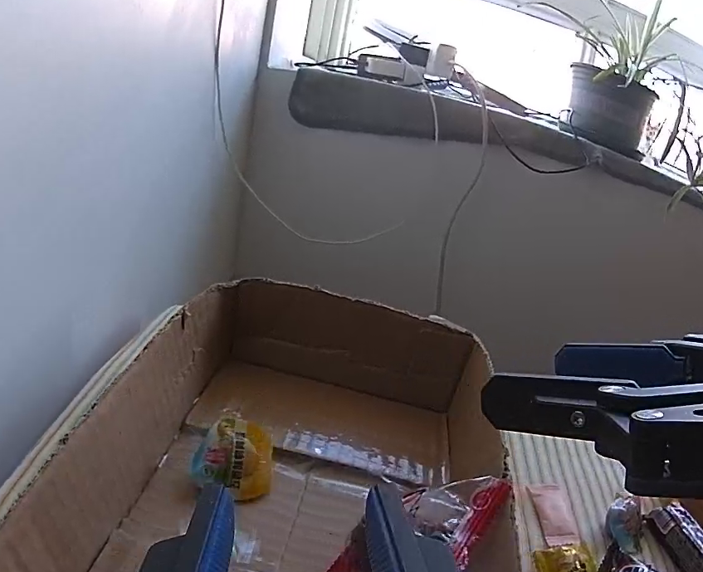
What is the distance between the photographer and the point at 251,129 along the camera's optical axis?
0.671 metres

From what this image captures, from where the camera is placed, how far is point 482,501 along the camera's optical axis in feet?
0.609

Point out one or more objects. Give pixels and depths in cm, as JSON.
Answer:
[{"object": "box", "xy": [468, 380], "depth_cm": 30.2}]

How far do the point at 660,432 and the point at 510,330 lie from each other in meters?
0.662

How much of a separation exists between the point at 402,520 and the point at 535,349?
711mm

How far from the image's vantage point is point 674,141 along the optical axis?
560 mm

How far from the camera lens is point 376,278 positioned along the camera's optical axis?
28.79 inches

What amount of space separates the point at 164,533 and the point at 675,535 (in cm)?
29.7

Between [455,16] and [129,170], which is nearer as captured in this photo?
[129,170]

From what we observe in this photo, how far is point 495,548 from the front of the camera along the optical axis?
173mm

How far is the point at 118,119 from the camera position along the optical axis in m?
0.306

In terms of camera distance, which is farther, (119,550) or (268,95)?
(268,95)

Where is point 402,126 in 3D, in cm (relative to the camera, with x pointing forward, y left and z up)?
(65.5, -7.0, 21.3)

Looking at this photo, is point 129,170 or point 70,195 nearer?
point 70,195

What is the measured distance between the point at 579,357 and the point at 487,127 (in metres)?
0.506

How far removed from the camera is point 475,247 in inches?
27.66

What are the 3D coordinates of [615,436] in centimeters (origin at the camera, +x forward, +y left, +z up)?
(11.8, -7.1, -3.7)

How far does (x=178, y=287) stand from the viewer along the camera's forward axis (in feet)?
1.654
